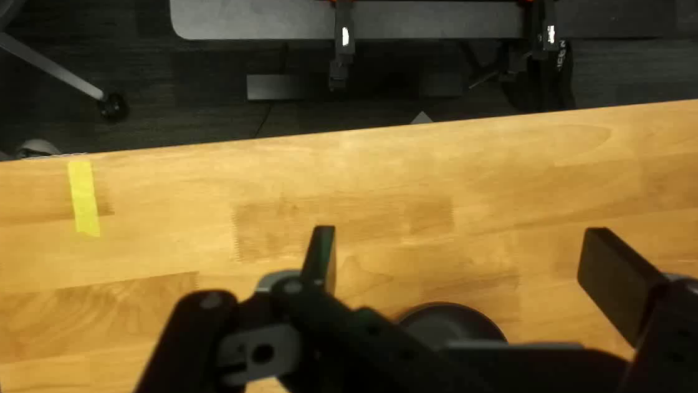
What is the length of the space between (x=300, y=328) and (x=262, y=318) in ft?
0.040

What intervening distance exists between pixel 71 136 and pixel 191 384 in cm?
139.6

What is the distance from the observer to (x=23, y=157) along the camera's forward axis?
1.244m

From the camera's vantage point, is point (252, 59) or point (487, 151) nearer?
point (487, 151)

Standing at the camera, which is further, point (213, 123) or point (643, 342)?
point (213, 123)

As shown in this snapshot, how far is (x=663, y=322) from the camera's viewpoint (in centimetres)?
9.2

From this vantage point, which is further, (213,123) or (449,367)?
(213,123)

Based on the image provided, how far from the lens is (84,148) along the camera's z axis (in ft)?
4.164

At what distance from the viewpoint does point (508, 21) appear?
0.559 metres

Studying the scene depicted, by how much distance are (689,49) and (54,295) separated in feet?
5.971

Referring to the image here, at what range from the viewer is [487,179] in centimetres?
58.1

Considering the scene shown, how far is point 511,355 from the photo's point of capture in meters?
0.093

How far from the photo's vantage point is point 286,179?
560 millimetres

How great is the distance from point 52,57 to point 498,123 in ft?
4.012

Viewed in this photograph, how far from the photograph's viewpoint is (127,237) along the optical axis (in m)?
0.554

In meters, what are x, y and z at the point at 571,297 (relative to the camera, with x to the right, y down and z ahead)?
(0.296, 0.134, 0.596)

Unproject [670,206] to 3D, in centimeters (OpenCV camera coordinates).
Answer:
(43.9, 1.3, 60.5)

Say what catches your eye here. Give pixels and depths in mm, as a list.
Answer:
- flat yellow strip (83,200): 547 mm
